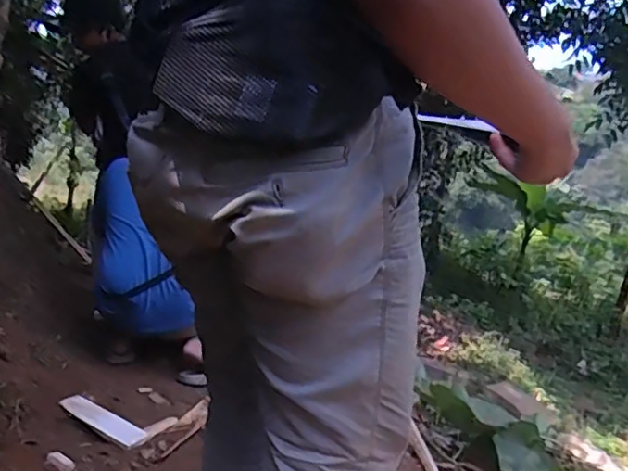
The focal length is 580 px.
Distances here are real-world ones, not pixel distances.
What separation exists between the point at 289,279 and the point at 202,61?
0.231 meters

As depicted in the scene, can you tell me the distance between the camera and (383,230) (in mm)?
636

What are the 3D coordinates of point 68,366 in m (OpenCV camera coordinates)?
(-0.847, 0.451, 2.011)

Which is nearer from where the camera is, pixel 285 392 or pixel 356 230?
pixel 356 230

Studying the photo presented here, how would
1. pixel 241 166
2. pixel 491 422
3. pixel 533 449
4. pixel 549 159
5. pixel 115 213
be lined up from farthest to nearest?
pixel 115 213
pixel 491 422
pixel 533 449
pixel 549 159
pixel 241 166

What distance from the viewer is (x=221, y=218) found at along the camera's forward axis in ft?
1.913

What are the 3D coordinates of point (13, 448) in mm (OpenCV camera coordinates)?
(-746, 528, 1450)

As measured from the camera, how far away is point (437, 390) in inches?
79.85

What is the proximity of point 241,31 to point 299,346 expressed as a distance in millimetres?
343

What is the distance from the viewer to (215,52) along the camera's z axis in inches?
21.75

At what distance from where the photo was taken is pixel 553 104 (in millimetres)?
587

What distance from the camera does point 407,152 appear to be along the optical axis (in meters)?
0.643

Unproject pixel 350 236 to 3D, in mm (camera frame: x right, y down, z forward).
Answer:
(37, 1, 591)

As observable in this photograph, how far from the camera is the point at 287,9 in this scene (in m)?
0.543

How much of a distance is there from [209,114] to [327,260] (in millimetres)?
183

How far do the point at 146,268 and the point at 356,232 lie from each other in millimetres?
1602

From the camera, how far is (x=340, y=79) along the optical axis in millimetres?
569

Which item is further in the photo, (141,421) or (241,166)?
(141,421)

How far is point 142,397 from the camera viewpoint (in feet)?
6.480

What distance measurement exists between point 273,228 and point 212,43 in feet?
0.609

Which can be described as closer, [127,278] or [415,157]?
[415,157]

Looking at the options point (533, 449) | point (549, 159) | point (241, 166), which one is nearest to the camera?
point (241, 166)

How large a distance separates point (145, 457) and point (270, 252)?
47.80 inches
